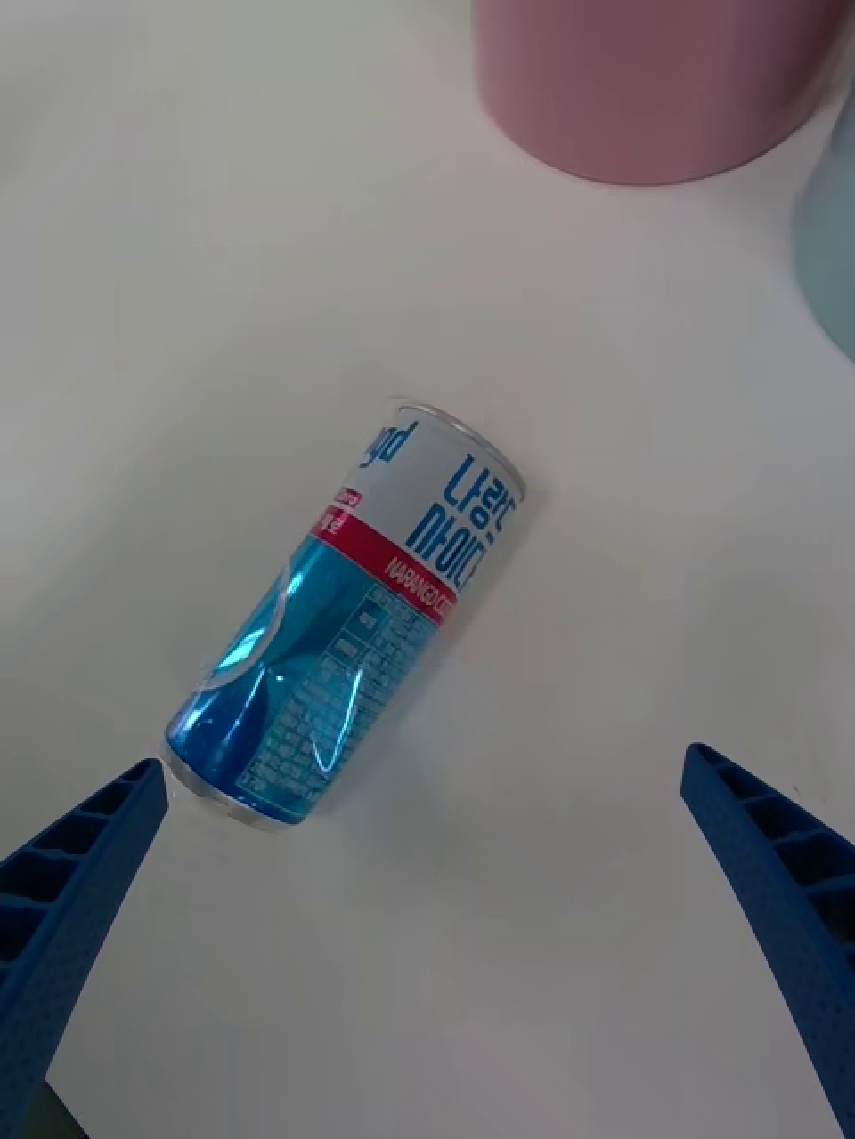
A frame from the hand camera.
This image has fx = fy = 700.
**Confirm or deny: the can at (348, 609) is wider than 9.7 centimeters.
(A) Yes (B) No**
B

**how long the can at (348, 609) is?
(A) 12.9 centimeters (B) 24.0 centimeters (C) 44.7 centimeters (D) 83.3 centimeters**
A

